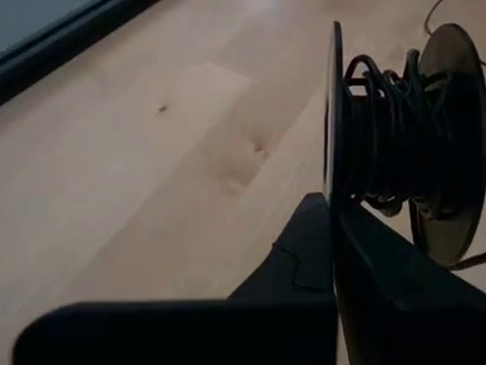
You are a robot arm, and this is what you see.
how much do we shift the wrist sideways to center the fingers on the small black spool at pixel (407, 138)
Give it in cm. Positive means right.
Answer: 2.0
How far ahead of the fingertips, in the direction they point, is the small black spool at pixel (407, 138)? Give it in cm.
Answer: 0.9
